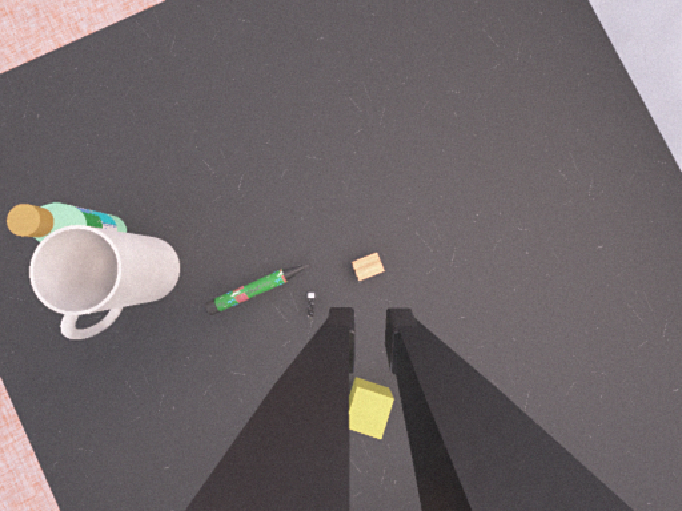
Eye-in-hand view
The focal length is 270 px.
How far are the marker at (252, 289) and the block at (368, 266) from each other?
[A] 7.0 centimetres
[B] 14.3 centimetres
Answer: [B] 14.3 centimetres
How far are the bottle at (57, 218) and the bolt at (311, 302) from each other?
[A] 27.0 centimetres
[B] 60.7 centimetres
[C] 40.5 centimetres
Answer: [A] 27.0 centimetres
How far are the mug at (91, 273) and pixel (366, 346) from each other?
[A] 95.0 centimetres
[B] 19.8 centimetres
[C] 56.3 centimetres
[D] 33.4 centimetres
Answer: [D] 33.4 centimetres
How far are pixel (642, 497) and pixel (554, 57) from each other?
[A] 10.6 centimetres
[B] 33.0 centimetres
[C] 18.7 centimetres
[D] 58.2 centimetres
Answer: [D] 58.2 centimetres
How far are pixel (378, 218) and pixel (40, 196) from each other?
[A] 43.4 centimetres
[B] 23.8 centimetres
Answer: [A] 43.4 centimetres
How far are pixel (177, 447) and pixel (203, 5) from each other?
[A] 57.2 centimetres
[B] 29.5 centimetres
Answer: [A] 57.2 centimetres
